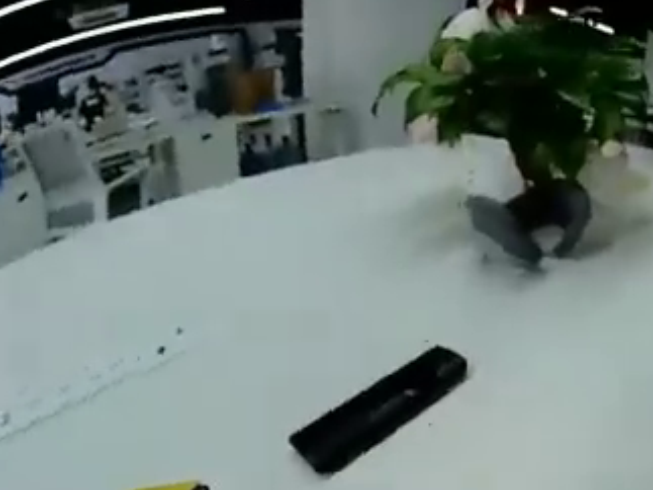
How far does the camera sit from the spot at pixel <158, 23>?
489.3 centimeters
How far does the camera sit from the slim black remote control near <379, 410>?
28.1 centimeters
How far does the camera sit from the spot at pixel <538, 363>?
30.7 centimeters
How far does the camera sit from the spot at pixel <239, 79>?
285.5 centimeters
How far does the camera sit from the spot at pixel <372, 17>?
269.1 centimeters
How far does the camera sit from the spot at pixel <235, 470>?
25.9 centimeters
